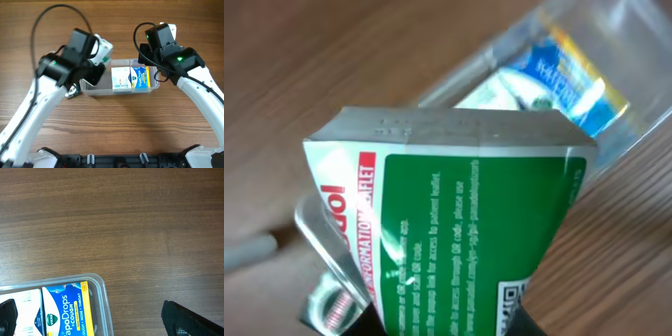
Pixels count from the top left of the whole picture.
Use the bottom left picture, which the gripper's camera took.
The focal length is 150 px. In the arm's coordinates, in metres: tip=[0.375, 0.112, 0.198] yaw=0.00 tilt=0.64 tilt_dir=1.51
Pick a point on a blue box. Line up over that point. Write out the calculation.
Blue box: pixel (64, 310)
Spot straight below the gripper: (89, 292)
Offset right in the image ~ -0.043 m
Offset up in the image ~ -0.030 m
Image right, in the arm's axes = (cos(yaw), sin(yaw)) = (cos(0.00), sin(0.00)) = (1.000, 0.000)
Image up, in the arm's axes = (-sin(yaw), cos(yaw)) = (0.000, 1.000)
Move = offset right * image right + offset up * image up = -0.043 * (1.000, 0.000) + (-0.030) * (0.000, 1.000) = (-0.043, -0.030) m
Target = tip + move = (0.375, 0.112) + (-0.043, -0.030) = (0.332, 0.082) m
Distance to move = sqrt((-0.043)**2 + (-0.030)**2) = 0.052 m
Lined up already (within 0.02 m)? 0.052 >= 0.02, so no
